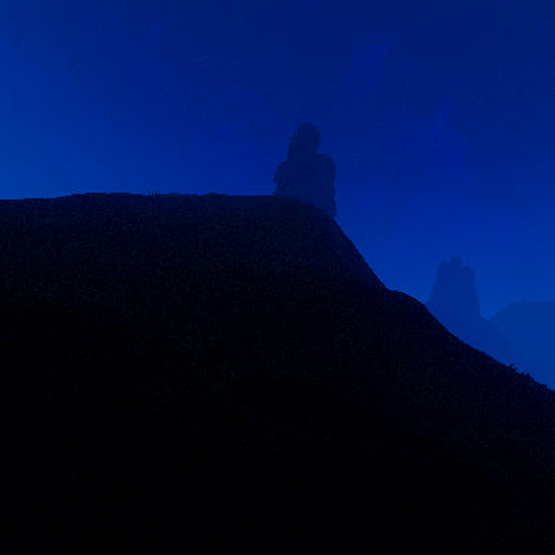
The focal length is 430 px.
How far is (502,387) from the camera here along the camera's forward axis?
2659 cm

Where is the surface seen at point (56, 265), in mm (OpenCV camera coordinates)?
(-12402, -795, 25208)

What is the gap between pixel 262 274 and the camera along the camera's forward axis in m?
27.7

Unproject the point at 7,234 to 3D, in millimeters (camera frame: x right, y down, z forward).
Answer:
(-15864, -2665, 26265)

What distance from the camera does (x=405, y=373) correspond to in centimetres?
2482

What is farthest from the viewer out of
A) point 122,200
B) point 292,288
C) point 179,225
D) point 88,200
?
point 122,200

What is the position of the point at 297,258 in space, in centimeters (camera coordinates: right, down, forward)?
(184, -174, 3773)

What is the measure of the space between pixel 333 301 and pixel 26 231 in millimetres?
19414

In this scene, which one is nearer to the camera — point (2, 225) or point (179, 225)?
point (2, 225)

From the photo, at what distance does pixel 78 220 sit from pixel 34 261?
898 cm

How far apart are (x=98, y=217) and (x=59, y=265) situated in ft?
35.6

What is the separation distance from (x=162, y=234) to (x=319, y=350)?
17.2 meters

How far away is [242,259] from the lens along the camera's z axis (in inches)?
1215

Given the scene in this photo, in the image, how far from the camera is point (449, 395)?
25.2 metres

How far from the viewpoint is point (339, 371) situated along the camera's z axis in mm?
20469

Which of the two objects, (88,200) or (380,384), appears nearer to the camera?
(380,384)

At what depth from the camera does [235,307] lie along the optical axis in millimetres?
22660

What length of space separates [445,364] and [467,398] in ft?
8.06

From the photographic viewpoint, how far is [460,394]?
25315 millimetres

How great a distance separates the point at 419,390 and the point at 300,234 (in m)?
20.4

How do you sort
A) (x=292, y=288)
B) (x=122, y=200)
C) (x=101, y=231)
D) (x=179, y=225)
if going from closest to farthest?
1. (x=292, y=288)
2. (x=101, y=231)
3. (x=179, y=225)
4. (x=122, y=200)

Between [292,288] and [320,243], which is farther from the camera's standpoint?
[320,243]

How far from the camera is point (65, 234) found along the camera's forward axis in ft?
95.0
